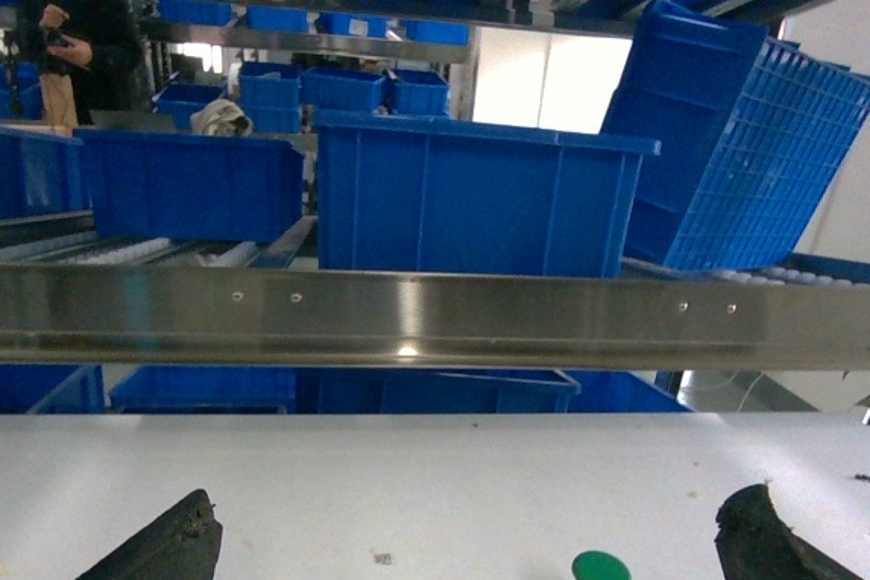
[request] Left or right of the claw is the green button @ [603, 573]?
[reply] right
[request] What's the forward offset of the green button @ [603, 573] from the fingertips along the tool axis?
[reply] 7.6 in
